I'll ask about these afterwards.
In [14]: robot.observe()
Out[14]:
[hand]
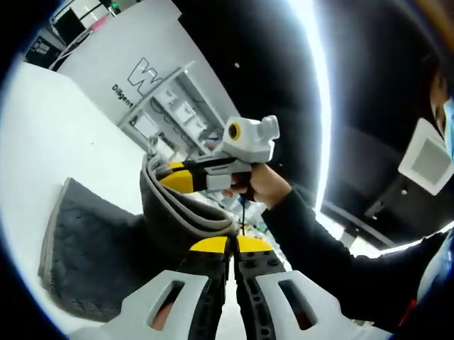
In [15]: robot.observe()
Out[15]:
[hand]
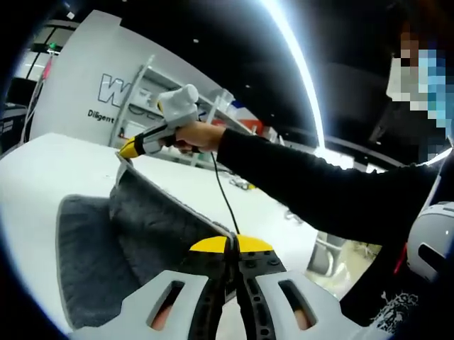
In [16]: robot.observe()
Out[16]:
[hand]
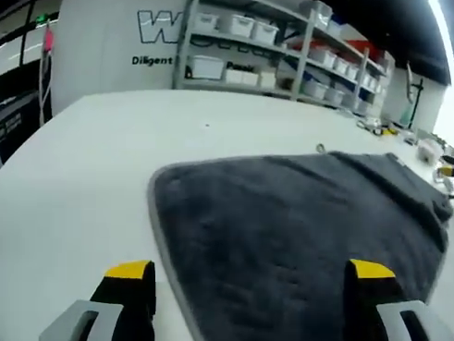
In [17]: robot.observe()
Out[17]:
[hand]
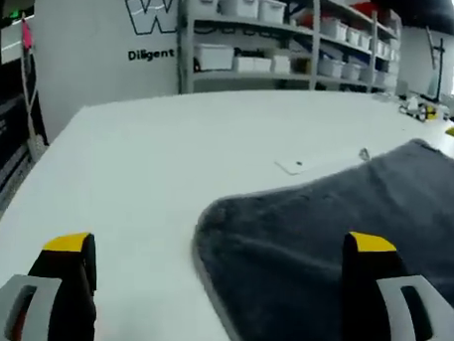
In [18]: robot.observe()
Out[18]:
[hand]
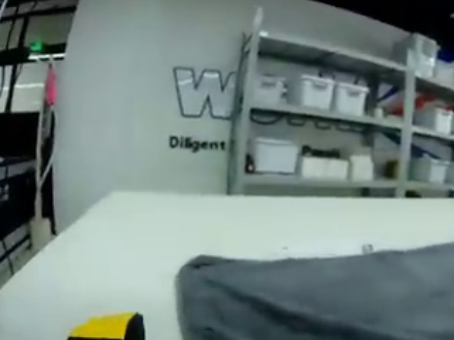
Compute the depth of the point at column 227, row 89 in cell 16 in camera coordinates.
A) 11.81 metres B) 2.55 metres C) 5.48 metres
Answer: B
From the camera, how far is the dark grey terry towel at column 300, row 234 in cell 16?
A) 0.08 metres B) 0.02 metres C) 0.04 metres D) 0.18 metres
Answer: D
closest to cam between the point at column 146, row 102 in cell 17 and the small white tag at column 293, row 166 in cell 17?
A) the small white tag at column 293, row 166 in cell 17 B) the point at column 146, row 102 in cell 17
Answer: A
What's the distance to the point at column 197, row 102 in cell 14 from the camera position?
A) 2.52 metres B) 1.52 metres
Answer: A
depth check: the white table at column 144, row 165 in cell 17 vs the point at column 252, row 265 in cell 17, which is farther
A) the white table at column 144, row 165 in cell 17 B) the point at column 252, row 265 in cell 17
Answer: A
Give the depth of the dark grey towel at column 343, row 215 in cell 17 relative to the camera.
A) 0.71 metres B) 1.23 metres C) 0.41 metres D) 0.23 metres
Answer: D
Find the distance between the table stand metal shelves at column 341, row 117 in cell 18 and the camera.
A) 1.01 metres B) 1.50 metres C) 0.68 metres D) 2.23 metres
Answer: D
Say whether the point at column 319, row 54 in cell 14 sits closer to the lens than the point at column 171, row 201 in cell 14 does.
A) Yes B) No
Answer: B
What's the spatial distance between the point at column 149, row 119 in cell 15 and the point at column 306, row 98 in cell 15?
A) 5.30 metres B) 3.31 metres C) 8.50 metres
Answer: B
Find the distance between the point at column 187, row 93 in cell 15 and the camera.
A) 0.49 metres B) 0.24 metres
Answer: B
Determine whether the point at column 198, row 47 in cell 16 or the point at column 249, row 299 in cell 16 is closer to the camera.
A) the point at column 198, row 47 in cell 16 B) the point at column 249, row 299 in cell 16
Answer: B
